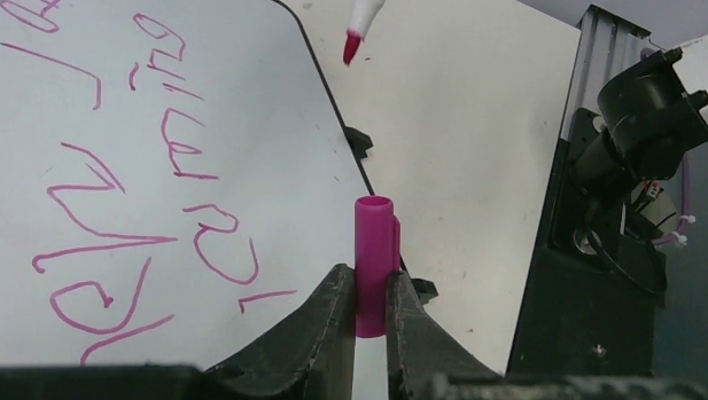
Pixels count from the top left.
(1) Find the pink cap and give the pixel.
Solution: <375, 257>
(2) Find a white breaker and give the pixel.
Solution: Not in this picture
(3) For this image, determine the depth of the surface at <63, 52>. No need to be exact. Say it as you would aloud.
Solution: Thirty centimetres
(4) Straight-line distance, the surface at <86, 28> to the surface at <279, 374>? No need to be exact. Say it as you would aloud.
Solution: Thirty-two centimetres
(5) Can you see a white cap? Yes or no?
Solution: No
